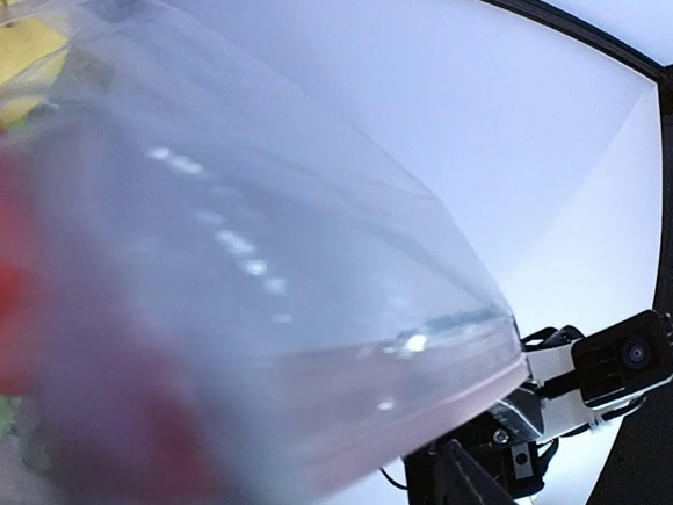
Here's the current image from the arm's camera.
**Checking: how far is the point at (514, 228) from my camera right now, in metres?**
0.563 m

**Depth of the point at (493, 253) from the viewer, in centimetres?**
56.1 cm

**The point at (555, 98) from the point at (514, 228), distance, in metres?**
0.243 m

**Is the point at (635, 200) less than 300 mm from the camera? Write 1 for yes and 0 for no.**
0

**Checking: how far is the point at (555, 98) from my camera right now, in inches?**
22.3 in

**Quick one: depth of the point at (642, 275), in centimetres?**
60.0 cm

